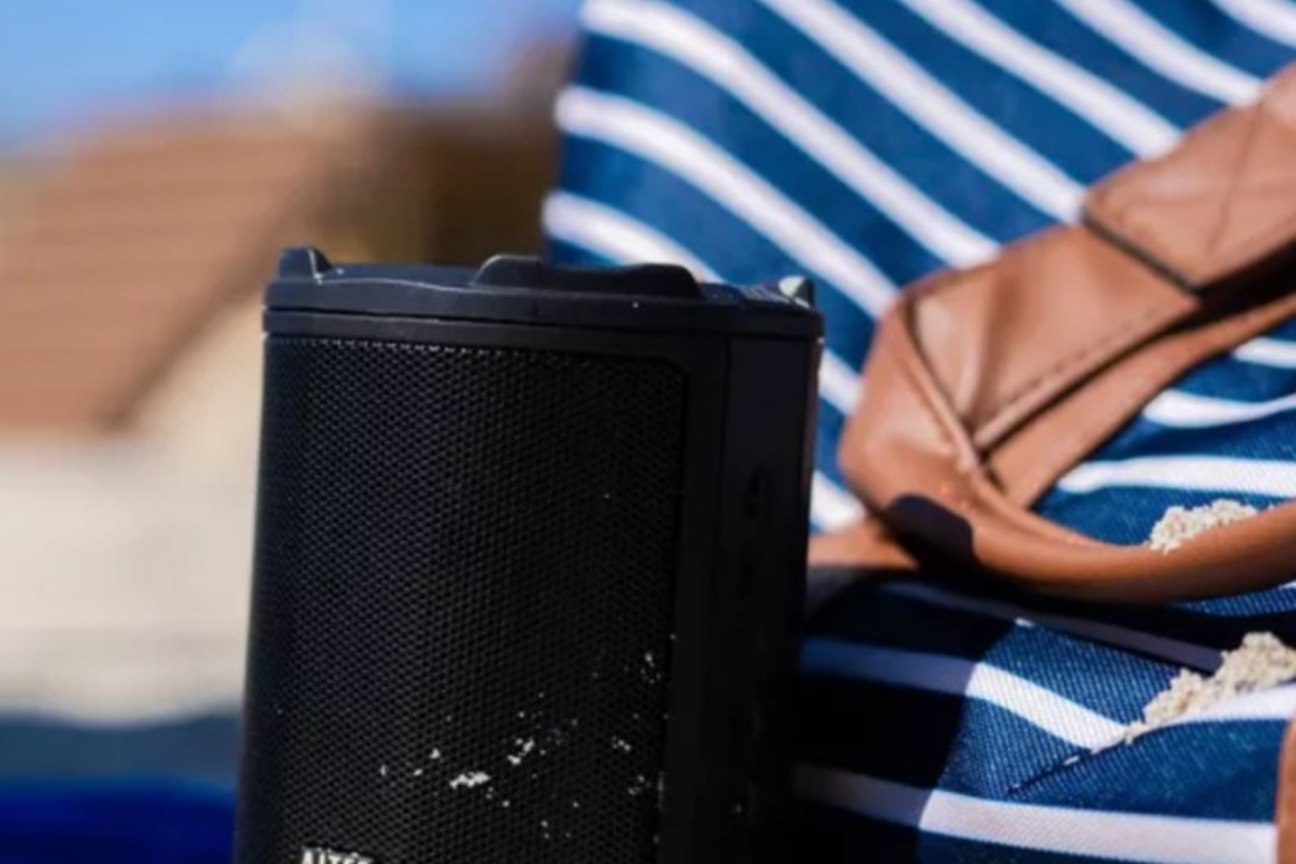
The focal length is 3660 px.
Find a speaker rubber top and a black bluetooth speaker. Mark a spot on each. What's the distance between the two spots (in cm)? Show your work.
Speaker rubber top: pixel (544, 297), depth ≈ 48.6 cm
Black bluetooth speaker: pixel (516, 654), depth ≈ 49.0 cm
Offset across the image ≈ 4.8 cm
Depth offset = 49.0 - 48.6 = 0.4 cm
Distance = sqrt(offset across the image^2 + depth offset^2) = sqrt(4.8^2 + 0.4^2) = 4.8 cm
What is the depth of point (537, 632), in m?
0.490
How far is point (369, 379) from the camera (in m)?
0.495
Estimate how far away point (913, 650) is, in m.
0.533
